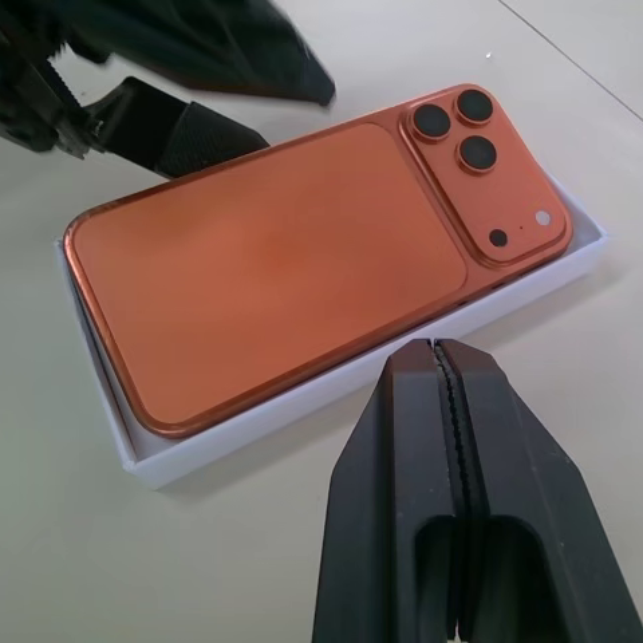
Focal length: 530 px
Which of the white box and the phone is at the greater distance from the camera? Tell me briefly. -> That would be the phone.
How far from the phone @ x=398, y=231 is the white box @ x=160, y=461? Tell me briefly. -> It comes to 10.0 cm.
longest dimension the phone
Tell me briefly. -> Around 15.6 cm long.
